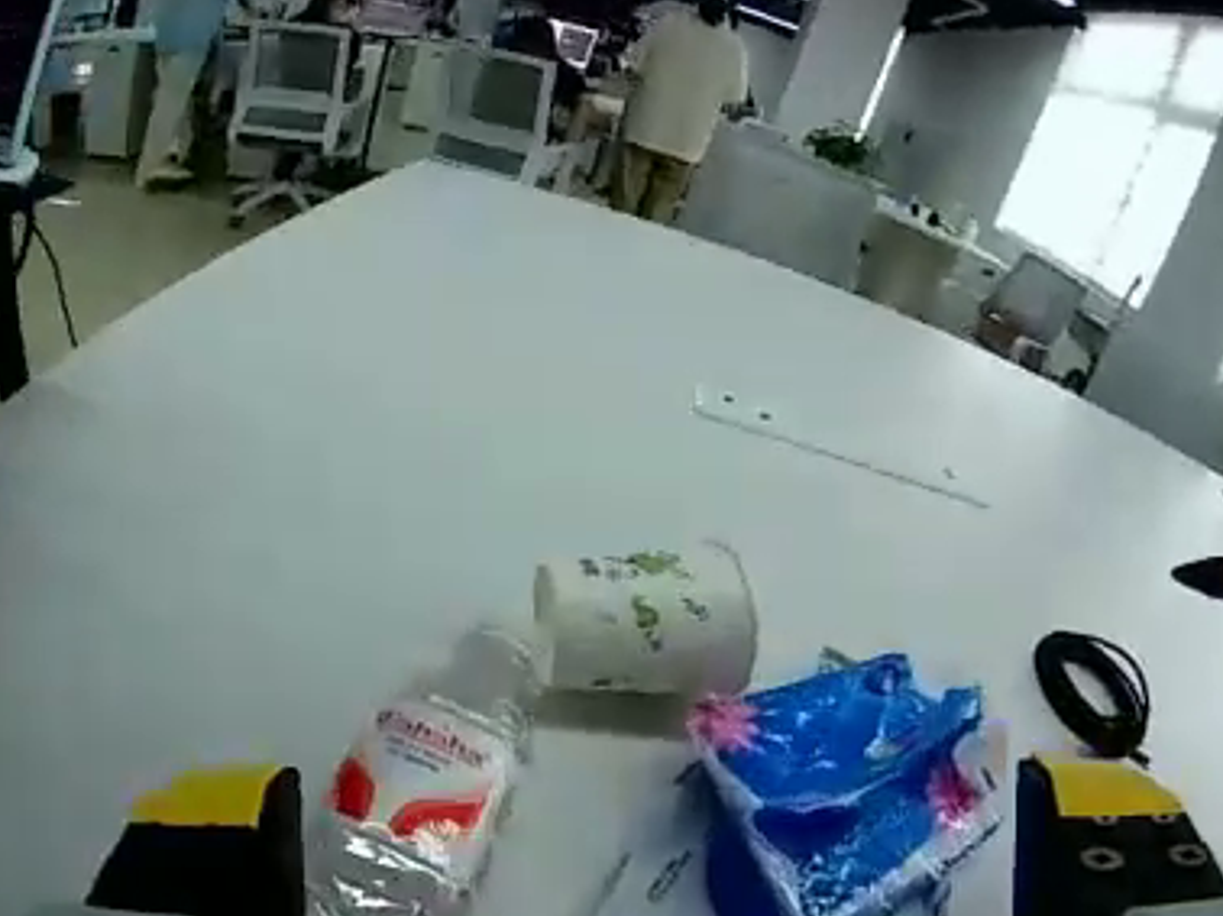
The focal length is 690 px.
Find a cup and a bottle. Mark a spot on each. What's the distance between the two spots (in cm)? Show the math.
Cup: pixel (645, 616), depth ≈ 26.1 cm
Bottle: pixel (396, 839), depth ≈ 15.5 cm
Difference across the image ≈ 7.8 cm
Depth difference = 26.1 - 15.5 = 10.6 cm
Distance = √(difference across the image² + depth difference²) = √(7.8² + 10.6²) = 13.2 cm
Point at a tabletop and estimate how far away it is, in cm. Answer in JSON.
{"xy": [412, 351], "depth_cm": 47.5}
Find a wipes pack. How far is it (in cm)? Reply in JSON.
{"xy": [807, 849], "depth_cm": 21.7}
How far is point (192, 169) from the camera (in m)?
2.651
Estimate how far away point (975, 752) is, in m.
0.278
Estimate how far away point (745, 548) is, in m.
0.412
